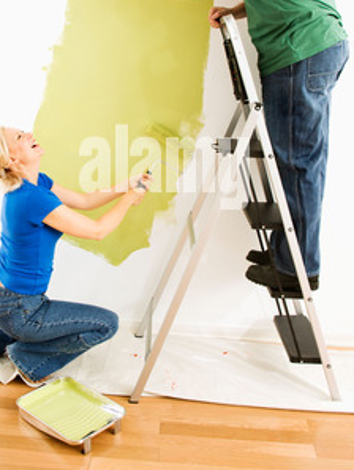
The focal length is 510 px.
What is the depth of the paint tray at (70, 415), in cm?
153.6
